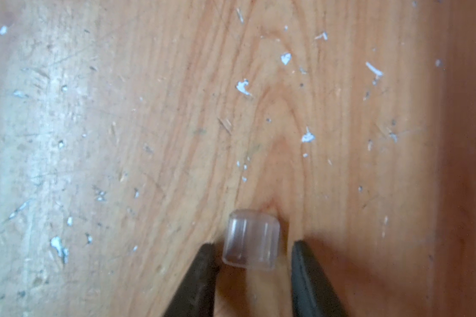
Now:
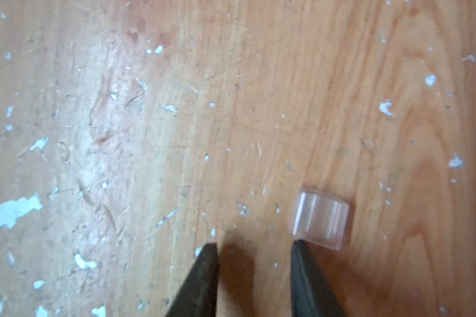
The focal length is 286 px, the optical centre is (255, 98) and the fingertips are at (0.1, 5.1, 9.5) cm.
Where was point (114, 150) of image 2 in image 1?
out of view
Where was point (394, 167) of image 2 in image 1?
[251, 145]
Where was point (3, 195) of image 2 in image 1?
out of view
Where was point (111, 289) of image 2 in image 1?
out of view
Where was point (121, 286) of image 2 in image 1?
out of view
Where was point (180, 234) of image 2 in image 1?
[35, 226]
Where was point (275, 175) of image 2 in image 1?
[134, 159]
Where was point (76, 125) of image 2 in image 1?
out of view
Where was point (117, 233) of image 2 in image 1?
out of view
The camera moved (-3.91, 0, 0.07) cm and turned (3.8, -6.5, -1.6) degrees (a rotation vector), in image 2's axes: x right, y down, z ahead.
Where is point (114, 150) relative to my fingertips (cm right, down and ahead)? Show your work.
Same point in image 1: out of view, so can't triangulate
Depth: about 10.9 cm
Right of the camera = (x - centre x) * depth / focal length = (114 - 255) * 10.9 / 286 = -5.4 cm
Down from the camera = (y - centre y) * depth / focal length = (150 - 98) * 10.9 / 286 = 2.0 cm
From the fingertips = (right, down, depth) - fingertips = (-5.4, 2.0, 10.9) - (0.1, 5.1, 9.5) = (-5.5, -3.1, 1.4) cm
Is that point where the fingertips would close? no
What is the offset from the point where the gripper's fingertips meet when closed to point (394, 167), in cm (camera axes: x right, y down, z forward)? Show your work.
Same point in image 1: (251, 145)
Lens distortion: small
Without the rotation = (251, 145) rotated by (-3.8, 6.5, 1.6) degrees = (282, 165)
Shift in x = 282 - 394 = -112 px
Pixels from centre = 282 - 255 = 27 px
Depth = (focal length * move right - pixels from centre * move ahead) / shift = (286 * (-3.91) - 27 * 0.07) / (-112) = (-1118.26 - 1.89) / (-112) = -1120.15 / (-112) = 10.0 cm
Right of the camera = (x - centre x) * depth / focal length = (394 - 255) * 10.0 / 286 = 4.9 cm
Down from the camera = (y - centre y) * depth / focal length = (167 - 98) * 10.0 / 286 = 2.4 cm
From the fingertips = (right, down, depth) - fingertips = (4.9, 2.4, 10.0) - (0.1, 5.1, 9.5) = (4.8, -2.7, 0.5) cm
Is that point where the fingertips would close? no
